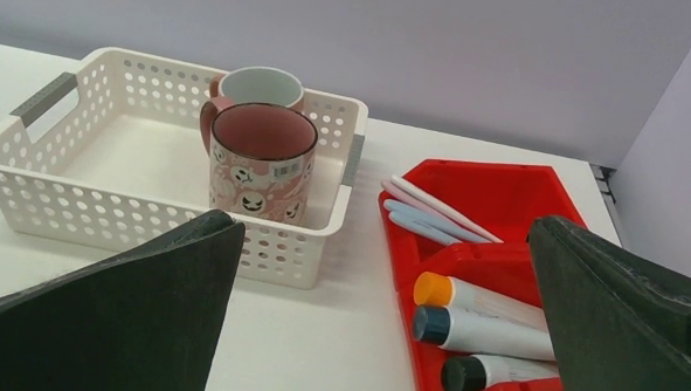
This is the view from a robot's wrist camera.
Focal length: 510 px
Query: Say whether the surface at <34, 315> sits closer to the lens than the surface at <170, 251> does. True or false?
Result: True
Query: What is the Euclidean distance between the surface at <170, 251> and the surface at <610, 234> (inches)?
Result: 22.8 inches
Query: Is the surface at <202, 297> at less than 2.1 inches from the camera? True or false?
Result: False
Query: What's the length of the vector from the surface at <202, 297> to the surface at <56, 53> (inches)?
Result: 28.5 inches
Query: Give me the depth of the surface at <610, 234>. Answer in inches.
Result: 22.4 inches
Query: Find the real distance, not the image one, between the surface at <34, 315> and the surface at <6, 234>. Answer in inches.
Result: 18.3 inches
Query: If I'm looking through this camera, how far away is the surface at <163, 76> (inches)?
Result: 22.3 inches
